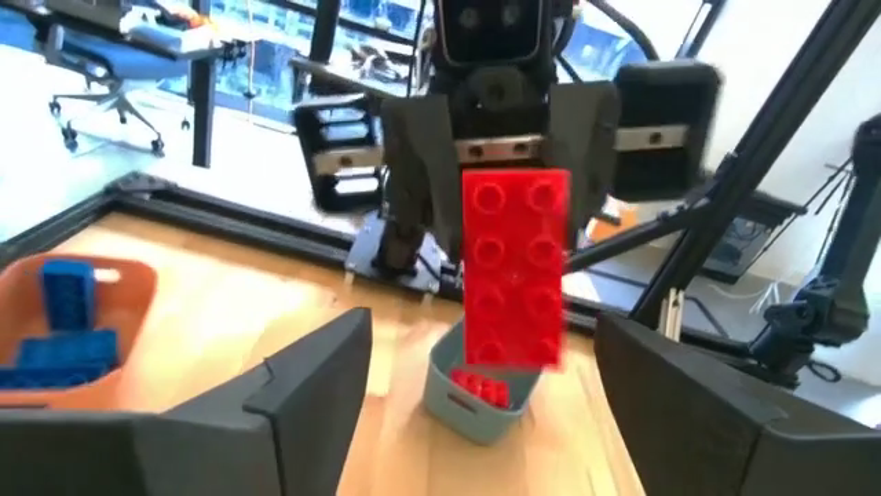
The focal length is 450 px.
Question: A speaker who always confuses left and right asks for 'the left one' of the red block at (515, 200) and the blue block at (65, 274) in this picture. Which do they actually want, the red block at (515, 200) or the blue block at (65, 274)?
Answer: The red block.

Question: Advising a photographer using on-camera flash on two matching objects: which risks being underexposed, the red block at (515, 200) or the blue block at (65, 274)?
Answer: The blue block.

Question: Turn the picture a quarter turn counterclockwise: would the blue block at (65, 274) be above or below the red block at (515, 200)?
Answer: Below.

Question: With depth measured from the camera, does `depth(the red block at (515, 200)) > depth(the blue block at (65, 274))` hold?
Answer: No.

